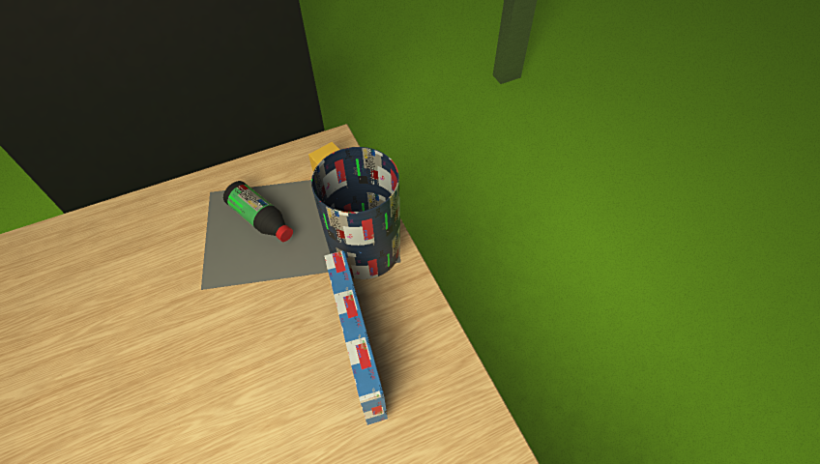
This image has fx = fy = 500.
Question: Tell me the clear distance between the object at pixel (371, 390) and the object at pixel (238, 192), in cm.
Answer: 14.2 cm

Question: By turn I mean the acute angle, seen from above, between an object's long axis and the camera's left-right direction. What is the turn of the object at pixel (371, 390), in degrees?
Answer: 73 degrees

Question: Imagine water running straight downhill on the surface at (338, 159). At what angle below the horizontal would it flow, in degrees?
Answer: 90 degrees

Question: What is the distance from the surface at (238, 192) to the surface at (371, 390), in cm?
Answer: 49.8 cm

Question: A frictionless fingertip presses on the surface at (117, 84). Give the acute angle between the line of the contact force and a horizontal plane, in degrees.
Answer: 0 degrees

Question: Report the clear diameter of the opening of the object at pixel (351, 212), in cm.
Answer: 13.5 cm

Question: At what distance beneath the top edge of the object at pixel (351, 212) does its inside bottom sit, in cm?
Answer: 19.6 cm

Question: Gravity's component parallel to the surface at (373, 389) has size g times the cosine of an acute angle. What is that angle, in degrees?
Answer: 90 degrees

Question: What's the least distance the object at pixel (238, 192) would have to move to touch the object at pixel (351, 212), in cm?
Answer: 7.2 cm

